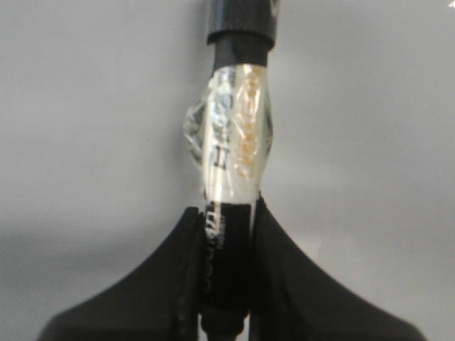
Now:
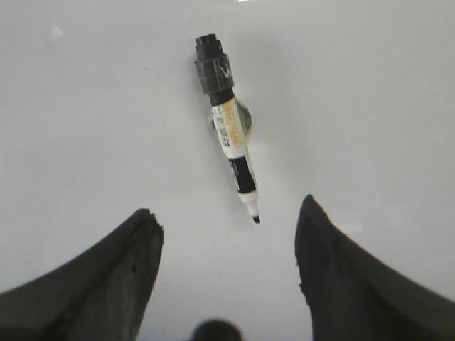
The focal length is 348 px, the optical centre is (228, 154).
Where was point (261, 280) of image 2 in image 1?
out of view
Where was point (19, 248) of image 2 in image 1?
out of view
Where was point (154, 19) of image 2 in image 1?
out of view
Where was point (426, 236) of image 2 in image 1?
out of view
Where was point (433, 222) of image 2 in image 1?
out of view
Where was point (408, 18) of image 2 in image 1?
out of view
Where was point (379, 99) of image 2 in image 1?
out of view
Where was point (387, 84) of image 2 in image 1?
out of view
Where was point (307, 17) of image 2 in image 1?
out of view
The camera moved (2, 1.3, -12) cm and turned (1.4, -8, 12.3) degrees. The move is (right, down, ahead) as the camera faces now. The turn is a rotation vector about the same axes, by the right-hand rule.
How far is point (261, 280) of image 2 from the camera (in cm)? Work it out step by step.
Match in image 1: out of view, so can't triangulate
Estimated depth ≈ 30.7 cm
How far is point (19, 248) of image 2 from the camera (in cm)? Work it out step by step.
Match in image 1: out of view, so can't triangulate
Estimated depth ≈ 28.9 cm
